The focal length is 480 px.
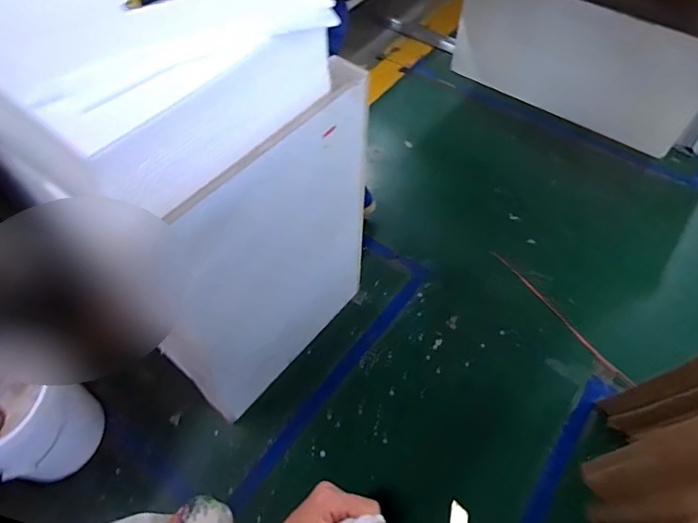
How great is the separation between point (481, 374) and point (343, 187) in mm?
828

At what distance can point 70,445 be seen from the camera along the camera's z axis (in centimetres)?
128.7

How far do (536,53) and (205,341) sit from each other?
199.8cm

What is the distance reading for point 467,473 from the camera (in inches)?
58.97

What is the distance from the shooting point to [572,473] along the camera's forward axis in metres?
1.49

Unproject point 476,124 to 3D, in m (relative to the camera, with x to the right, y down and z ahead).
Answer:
(0.613, -0.662, 2.341)

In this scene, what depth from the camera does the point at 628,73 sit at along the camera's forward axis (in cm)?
207.9

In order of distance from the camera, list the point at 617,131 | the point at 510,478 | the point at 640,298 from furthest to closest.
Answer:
the point at 617,131
the point at 640,298
the point at 510,478

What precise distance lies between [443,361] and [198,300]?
36.05 inches

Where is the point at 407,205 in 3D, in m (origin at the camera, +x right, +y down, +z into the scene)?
(0.253, -0.243, 2.107)

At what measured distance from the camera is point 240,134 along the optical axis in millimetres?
872

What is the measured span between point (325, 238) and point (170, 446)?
810mm

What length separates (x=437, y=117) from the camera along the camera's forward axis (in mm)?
2357

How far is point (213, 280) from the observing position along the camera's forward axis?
104.0cm

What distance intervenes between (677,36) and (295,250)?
1773 millimetres

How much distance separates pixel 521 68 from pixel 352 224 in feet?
4.90

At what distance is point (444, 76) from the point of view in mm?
2659

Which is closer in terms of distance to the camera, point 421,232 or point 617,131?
point 421,232

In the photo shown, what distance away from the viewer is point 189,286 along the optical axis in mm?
982

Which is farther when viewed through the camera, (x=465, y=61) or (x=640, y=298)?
(x=465, y=61)

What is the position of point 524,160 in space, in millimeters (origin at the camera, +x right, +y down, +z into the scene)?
(823, -474, 2290)

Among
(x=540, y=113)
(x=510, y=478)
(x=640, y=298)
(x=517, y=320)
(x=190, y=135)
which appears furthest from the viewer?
(x=540, y=113)

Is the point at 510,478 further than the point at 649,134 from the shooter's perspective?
No
